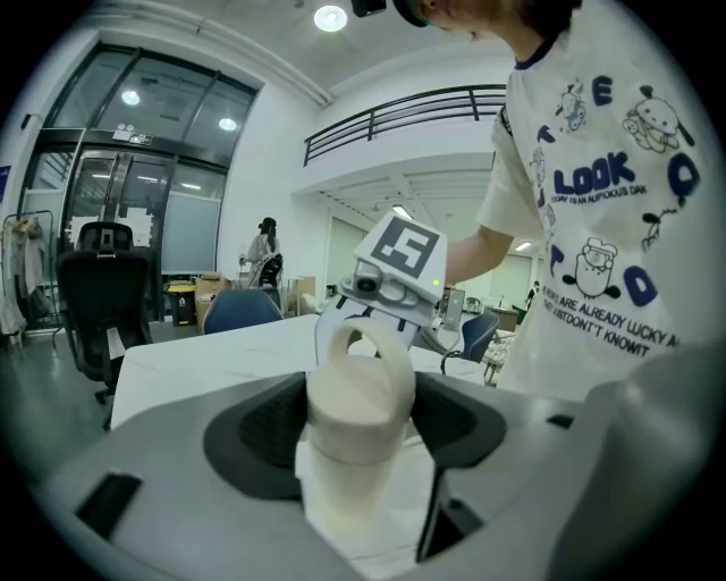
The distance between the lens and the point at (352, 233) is 4.62 metres.
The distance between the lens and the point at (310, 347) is 0.46 metres.
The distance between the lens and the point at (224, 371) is 0.29 metres.
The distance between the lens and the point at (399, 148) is 1.72 metres.
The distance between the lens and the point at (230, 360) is 0.33 metres.
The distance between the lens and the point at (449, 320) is 3.65 metres.
